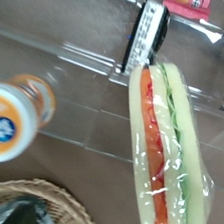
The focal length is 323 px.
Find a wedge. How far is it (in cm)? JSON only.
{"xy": [169, 158], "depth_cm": 24.8}
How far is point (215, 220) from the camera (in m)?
0.503
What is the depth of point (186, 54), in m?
0.455
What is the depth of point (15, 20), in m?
0.427
